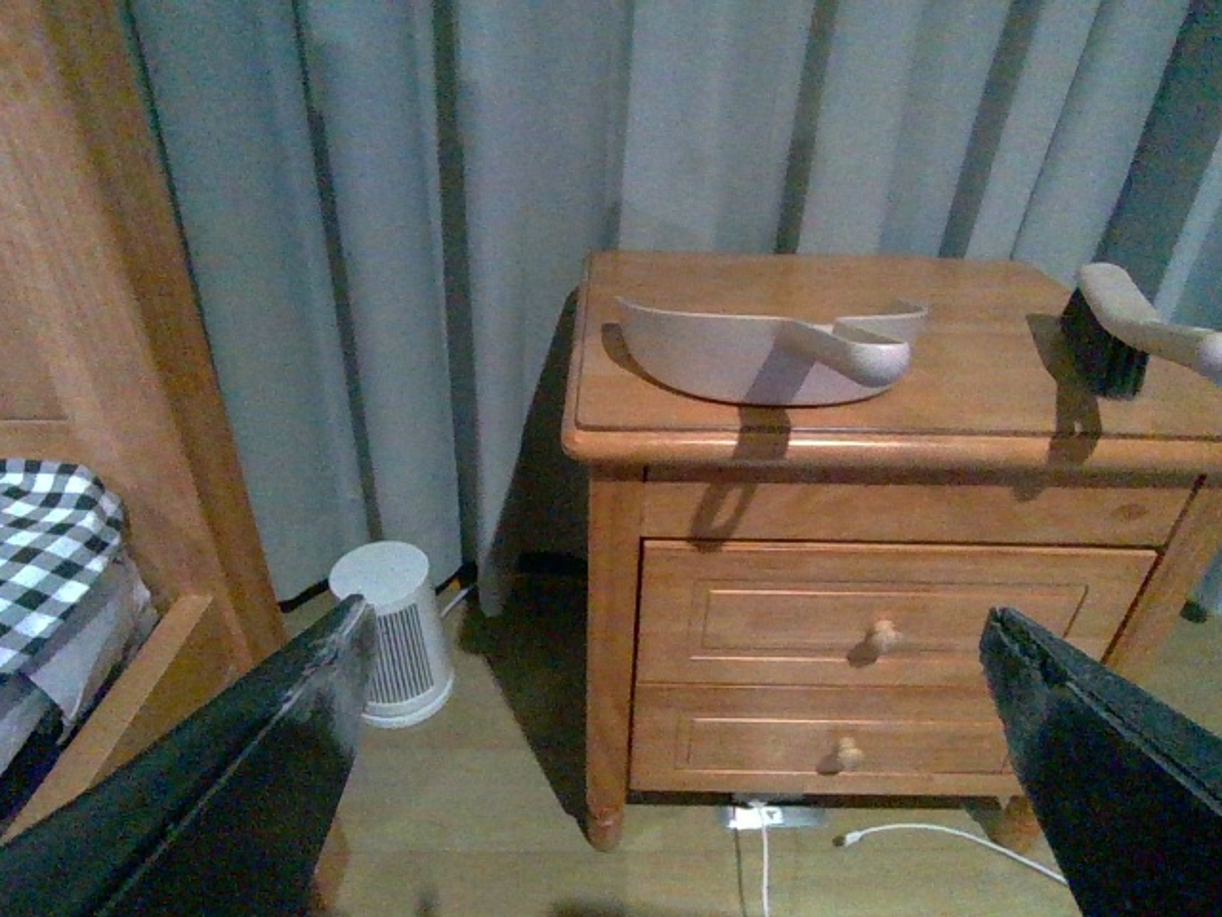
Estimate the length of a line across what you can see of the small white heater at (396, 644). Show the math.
Actual span: about 21.5 cm
Endpoints: (370, 543), (416, 721)
Span in the image = sqrt((416 - 370)^2 + (721 - 543)^2) = 184 px
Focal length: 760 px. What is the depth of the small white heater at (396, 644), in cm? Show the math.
Distance from the camera = focal length * actual span / span in the image = 760 * 21.5 / 184 = 88.8 cm
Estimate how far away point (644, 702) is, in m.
0.636
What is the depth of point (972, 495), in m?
0.518
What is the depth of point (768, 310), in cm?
65.2
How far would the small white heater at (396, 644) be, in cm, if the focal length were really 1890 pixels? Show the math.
Distance from the camera = focal length * actual span / span in the image = 1890 * 21.5 / 184 = 220.8 cm
